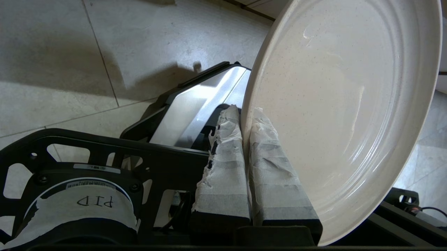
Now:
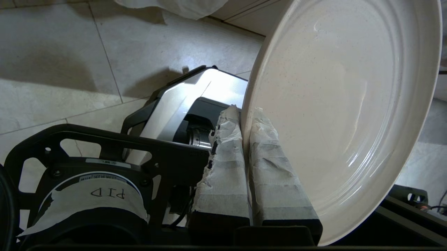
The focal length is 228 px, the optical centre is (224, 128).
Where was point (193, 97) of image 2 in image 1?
[213, 103]
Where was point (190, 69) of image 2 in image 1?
[203, 65]
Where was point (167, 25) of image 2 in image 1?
[176, 8]
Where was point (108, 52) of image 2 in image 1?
[101, 42]
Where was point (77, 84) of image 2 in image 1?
[60, 82]
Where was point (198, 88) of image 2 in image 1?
[220, 92]
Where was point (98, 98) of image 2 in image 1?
[88, 100]
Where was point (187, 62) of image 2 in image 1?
[199, 56]
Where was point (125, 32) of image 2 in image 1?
[123, 17]
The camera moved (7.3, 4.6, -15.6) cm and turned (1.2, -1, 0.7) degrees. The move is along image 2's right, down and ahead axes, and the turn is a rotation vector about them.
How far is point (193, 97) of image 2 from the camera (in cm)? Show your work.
In image 1: (213, 103)
Lens distortion: small
Without the rotation = (213, 103) rotated by (-1.2, 1, -0.7) degrees = (217, 108)
Parallax in x = 217 - 193 = 24 px
Pixels from centre = 217 - 224 = -7 px
Depth = (focal length * move right - pixels from centre * move ahead) / parallax = (228 * 7.3 - (-7) * (-15.6)) / 24 = (1664.4 - 109.2) / 24 = 1555.2 / 24 = 64.8 cm
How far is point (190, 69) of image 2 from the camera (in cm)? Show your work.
In image 1: (203, 65)
Lens distortion: small
Without the rotation = (203, 65) rotated by (-1.2, 1, -0.7) degrees = (206, 70)
Parallax in x = 206 - 190 = 16 px
Pixels from centre = 206 - 224 = -18 px
Depth = (focal length * move right - pixels from centre * move ahead) / parallax = (228 * 7.3 - (-18) * (-15.6)) / 16 = (1664.4 - 280.8) / 16 = 1383.6 / 16 = 86.5 cm
